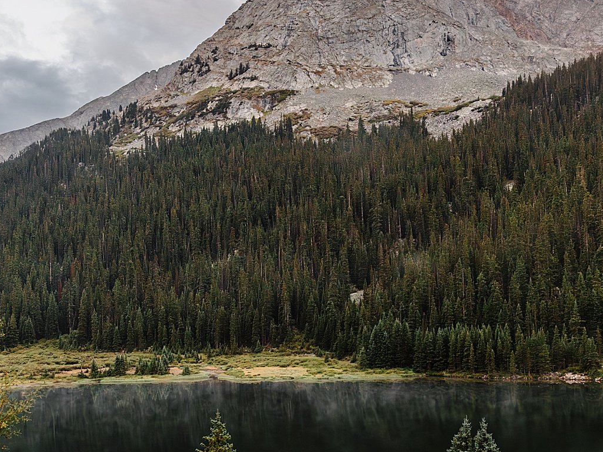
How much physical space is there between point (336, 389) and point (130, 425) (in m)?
32.2

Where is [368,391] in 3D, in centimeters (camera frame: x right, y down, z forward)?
(919, 2308, 7283)

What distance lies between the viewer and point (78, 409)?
2542 inches

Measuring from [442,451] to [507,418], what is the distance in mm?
16187

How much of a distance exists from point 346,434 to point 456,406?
18.9 m

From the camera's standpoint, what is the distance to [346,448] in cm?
4056

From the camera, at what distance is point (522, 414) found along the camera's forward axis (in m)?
54.1

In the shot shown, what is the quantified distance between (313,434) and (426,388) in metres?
33.6

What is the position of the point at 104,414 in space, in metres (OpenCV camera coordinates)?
(-23.43, 22.41, 60.27)

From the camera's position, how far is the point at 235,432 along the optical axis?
1829 inches

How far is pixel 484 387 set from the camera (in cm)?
7440

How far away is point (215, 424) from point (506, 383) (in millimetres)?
70072

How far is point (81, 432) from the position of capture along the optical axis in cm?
5114

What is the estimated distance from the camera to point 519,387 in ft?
242

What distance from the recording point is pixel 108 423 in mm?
54737

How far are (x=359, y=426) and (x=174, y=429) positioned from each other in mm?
17859

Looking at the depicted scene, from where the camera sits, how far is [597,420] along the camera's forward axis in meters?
50.9

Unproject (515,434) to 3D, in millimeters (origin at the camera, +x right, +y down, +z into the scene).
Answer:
(17842, 17624, 44554)
